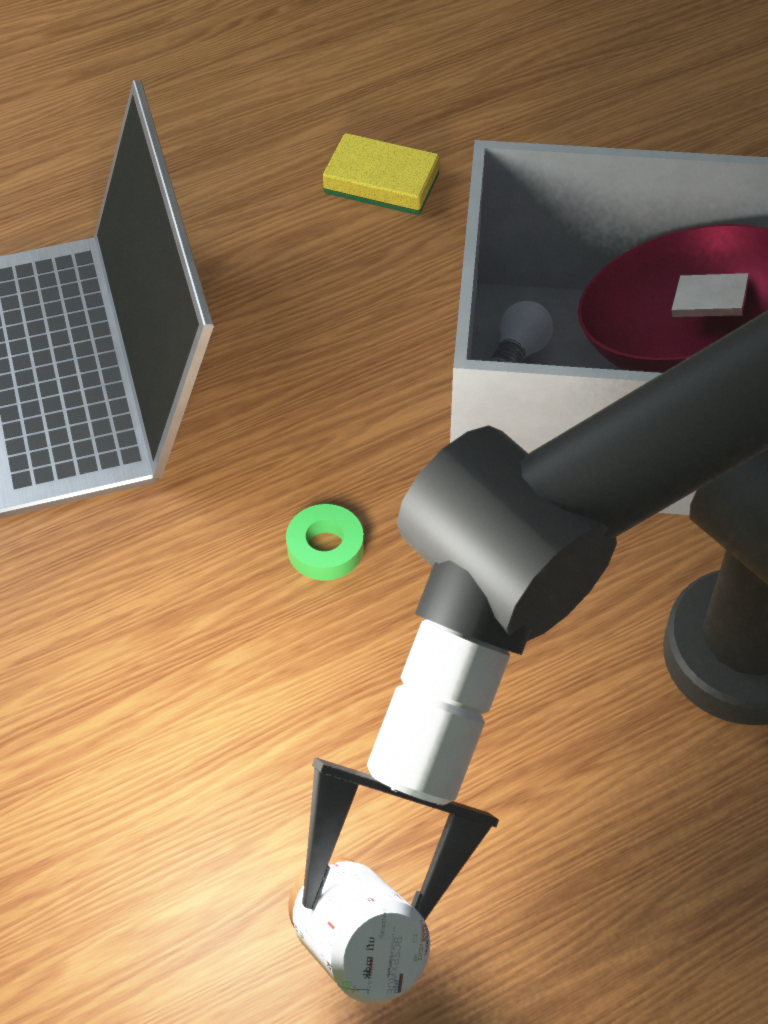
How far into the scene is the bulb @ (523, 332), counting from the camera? 5 feet.
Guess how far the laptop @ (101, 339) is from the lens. 5 feet.
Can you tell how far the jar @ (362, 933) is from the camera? 3 feet.
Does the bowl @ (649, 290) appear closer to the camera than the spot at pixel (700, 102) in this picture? Yes.
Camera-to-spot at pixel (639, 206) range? 4 feet.
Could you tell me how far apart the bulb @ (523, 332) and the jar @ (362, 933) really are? 2 feet.
